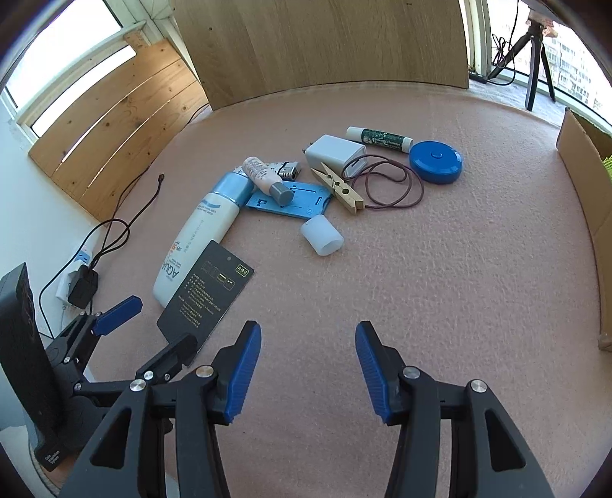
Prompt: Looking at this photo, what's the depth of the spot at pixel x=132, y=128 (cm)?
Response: Approximately 35.6 centimeters

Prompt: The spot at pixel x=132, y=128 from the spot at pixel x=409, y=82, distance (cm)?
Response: Approximately 56.9 centimeters

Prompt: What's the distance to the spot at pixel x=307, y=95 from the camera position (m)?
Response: Approximately 0.327 meters

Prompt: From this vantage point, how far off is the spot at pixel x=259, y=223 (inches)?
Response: Approximately 8.2 inches

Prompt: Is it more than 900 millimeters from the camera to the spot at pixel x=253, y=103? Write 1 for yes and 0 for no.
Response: 0

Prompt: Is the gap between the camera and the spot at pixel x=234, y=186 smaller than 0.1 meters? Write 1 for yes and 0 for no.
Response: 0

